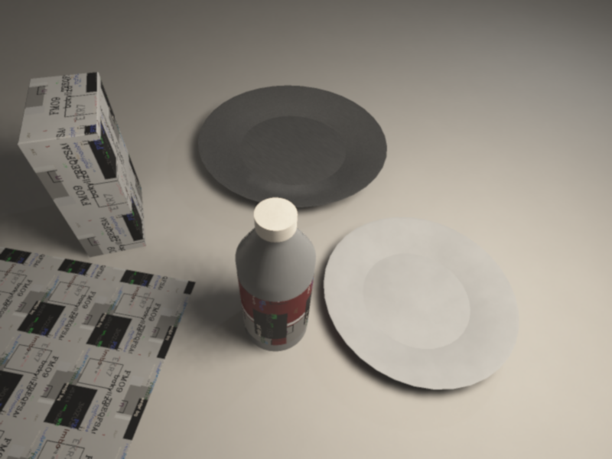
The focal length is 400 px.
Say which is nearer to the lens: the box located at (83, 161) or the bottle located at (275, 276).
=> The bottle.
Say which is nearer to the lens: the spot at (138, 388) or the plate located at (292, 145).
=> The spot at (138, 388).
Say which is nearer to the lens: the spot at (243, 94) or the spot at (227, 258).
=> The spot at (227, 258).
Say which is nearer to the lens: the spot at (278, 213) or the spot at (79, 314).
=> The spot at (278, 213).
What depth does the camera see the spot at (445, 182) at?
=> 54.7 cm.
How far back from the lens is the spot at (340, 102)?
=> 61.9 cm.
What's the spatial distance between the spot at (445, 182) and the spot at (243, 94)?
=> 32.6 cm.
